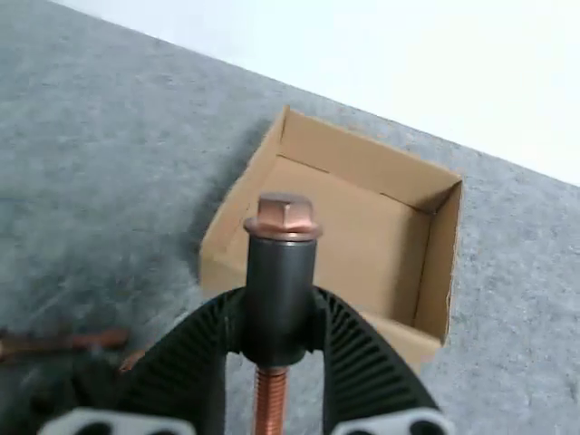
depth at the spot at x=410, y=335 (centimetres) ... 23
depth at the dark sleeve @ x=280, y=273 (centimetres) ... 11
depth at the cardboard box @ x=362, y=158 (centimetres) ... 34
